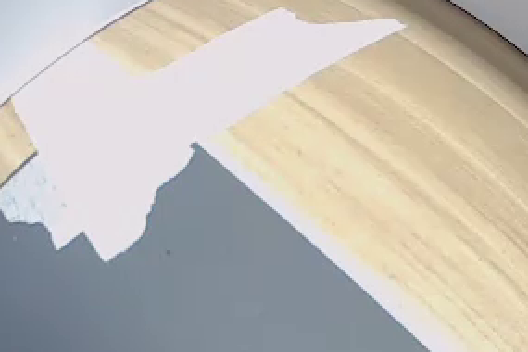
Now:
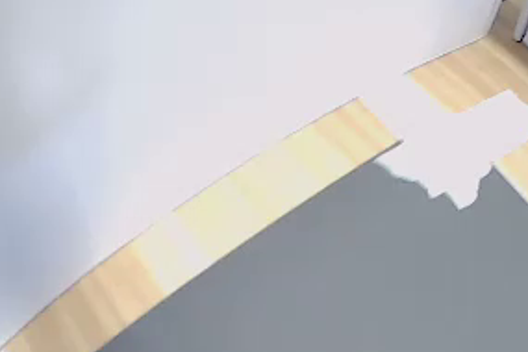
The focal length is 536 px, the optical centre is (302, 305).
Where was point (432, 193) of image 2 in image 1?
[60, 240]
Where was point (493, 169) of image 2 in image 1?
[197, 156]
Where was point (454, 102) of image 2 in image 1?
[157, 55]
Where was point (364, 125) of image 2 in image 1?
[0, 142]
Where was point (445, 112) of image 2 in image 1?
[133, 75]
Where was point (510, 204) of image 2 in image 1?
[228, 223]
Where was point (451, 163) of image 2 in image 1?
[112, 167]
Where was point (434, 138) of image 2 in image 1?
[96, 127]
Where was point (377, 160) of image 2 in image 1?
out of view
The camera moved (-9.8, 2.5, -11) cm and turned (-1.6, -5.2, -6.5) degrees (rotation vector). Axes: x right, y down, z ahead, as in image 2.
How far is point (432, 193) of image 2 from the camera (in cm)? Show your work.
Same point in image 1: (60, 240)
Lens distortion: too large to triangulate
Depth ≈ 22.0 cm
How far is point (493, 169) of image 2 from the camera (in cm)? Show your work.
Same point in image 1: (197, 156)
Lens distortion: too large to triangulate
Depth ≈ 22.4 cm
